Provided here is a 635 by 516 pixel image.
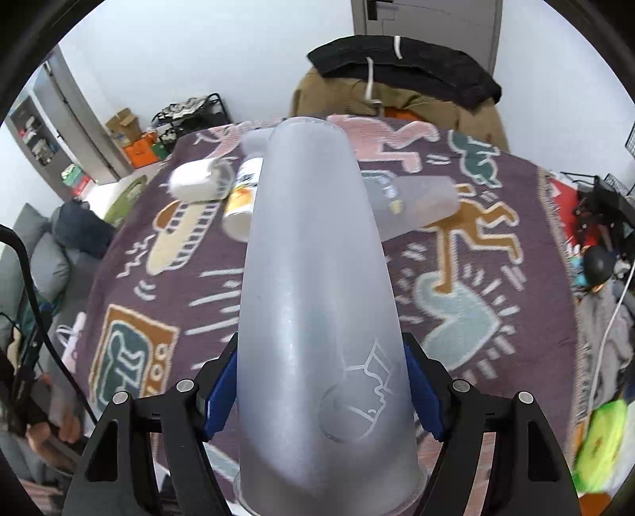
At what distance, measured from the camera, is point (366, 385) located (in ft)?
0.237

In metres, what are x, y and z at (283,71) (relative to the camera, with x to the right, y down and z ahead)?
(-0.255, -1.347, 1.209)

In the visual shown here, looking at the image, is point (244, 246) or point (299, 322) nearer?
point (299, 322)

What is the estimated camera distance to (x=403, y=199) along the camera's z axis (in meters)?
0.238

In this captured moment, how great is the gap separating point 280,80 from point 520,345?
72.27 inches

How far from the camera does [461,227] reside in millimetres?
290

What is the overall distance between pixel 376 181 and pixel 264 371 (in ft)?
0.730

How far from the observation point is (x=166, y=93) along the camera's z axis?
1301 millimetres

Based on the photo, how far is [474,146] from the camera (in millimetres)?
333

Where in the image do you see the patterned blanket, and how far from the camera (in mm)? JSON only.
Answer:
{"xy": [457, 310], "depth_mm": 243}

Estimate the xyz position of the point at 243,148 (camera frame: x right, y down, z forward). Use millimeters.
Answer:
(-136, -220, 376)

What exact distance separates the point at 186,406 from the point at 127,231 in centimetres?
43.4

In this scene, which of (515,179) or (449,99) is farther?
(449,99)

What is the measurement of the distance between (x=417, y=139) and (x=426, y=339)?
33.5 centimetres

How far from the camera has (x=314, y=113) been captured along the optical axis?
1.798 ft

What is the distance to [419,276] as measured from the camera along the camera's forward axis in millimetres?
268

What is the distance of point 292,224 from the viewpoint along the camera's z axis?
9.3cm

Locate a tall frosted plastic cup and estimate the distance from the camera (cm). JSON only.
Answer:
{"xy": [314, 302], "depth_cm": 8.2}

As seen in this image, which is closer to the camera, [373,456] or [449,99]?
[373,456]
